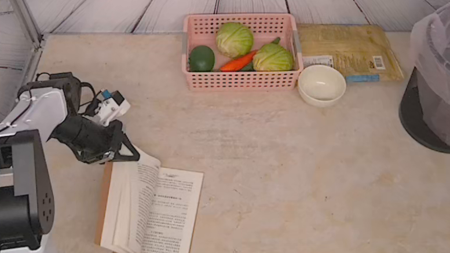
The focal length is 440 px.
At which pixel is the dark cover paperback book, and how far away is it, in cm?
(146, 208), 83.3 cm
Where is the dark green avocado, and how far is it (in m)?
(201, 58), 1.126 m
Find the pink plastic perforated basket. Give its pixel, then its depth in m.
(198, 30), 1.210 m
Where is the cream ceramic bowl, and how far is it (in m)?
(319, 85), 1.082 m
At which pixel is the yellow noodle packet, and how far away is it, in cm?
(364, 52), 116.3 cm
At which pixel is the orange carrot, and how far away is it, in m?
(236, 64), 1.141 m
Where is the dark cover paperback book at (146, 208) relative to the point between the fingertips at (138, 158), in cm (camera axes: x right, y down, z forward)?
2.9, 8.2, -6.7
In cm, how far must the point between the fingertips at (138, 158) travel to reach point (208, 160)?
16.7
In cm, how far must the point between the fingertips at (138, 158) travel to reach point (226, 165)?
20.0
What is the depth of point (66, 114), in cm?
71.3
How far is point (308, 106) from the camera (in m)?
1.055
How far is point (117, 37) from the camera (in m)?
1.245
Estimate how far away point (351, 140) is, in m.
1.016
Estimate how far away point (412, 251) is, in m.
0.851
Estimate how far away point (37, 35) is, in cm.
125.8
